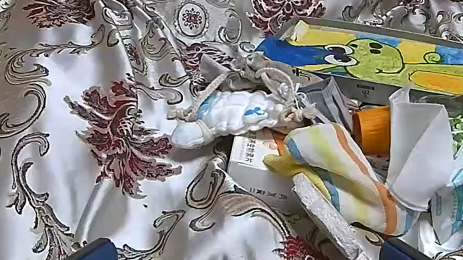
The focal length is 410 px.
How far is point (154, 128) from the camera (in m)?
0.421
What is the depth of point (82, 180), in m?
0.301
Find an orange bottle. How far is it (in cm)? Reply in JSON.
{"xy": [374, 122], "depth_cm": 39.6}
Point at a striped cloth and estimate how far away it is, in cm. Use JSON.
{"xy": [347, 172], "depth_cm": 30.3}
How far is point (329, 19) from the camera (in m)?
0.781
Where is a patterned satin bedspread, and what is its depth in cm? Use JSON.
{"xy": [27, 122], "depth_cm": 31.4}
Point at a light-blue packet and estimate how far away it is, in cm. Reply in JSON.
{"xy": [461, 194], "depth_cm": 33.9}
